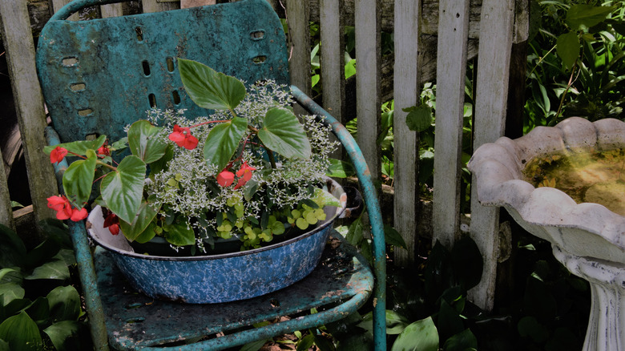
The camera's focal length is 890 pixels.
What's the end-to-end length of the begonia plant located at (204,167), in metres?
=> 0.46
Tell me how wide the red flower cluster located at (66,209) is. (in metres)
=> 0.06
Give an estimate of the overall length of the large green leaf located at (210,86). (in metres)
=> 0.11
